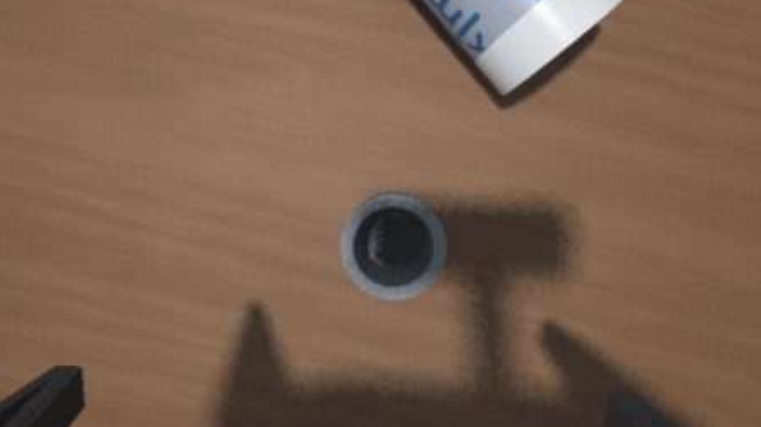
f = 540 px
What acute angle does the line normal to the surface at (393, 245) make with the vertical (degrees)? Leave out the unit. 0
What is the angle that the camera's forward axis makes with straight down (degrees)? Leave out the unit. 5
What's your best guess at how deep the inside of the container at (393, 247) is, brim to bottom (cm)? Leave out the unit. 3.0
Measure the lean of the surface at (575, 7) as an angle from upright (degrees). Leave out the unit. 84
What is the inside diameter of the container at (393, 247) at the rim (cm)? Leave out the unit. 2.5
